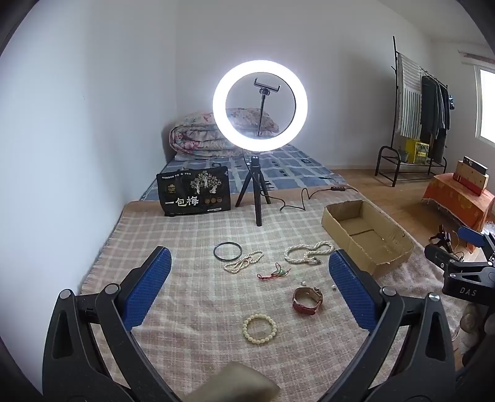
To drag the cardboard box seen at (375, 243) toward the centre of the photo, which way should it be pulled, left or right?
(1) left (2) right
1
Would the centre of the photo get closer to the cardboard box seen at (375, 243) if the cardboard box seen at (375, 243) were nudged slightly rightward?
(1) no (2) yes
1
